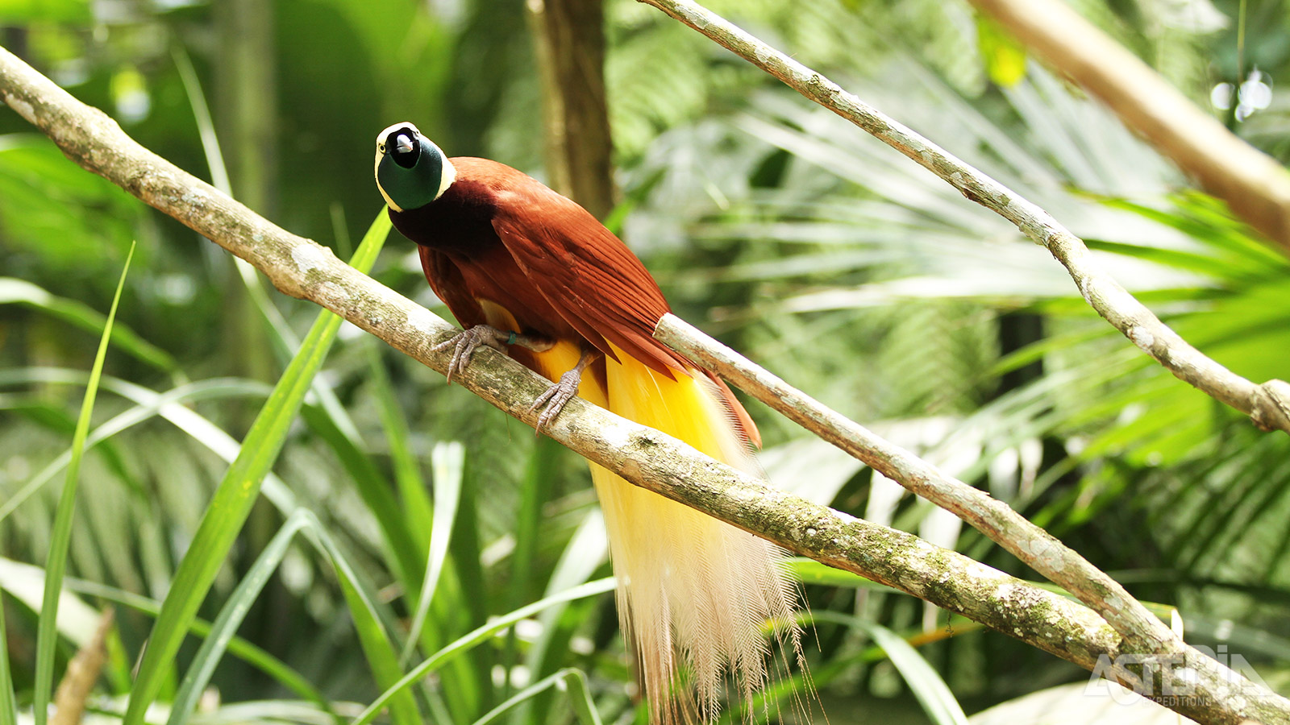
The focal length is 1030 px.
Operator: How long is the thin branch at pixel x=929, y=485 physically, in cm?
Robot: 34.0 centimetres
